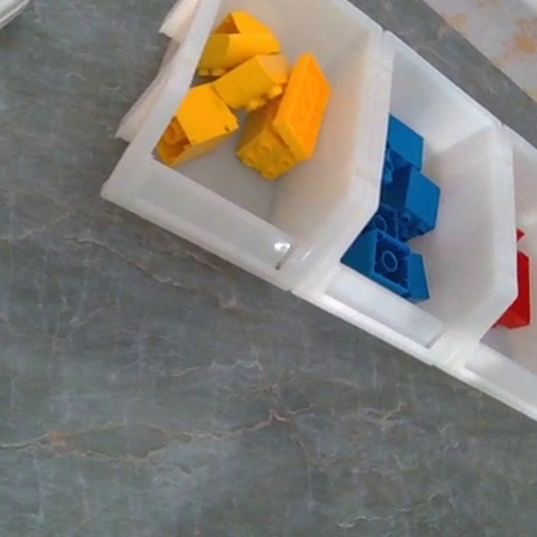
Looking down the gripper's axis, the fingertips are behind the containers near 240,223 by 22.1 cm.
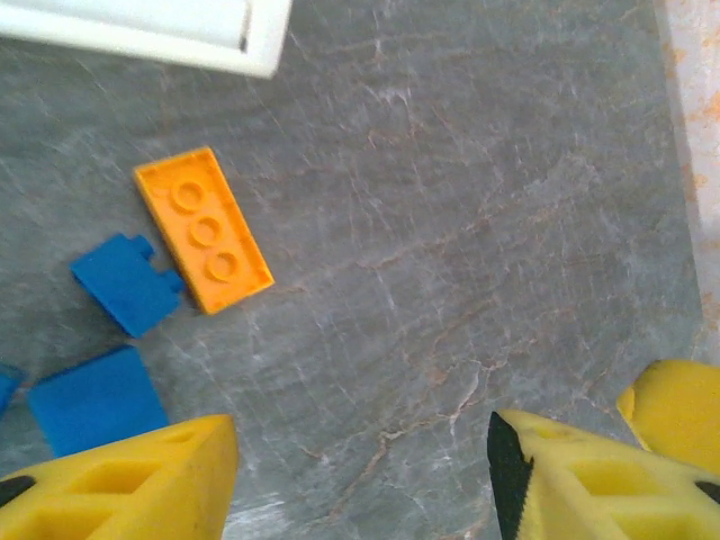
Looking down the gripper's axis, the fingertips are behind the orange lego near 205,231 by 10.3 cm.
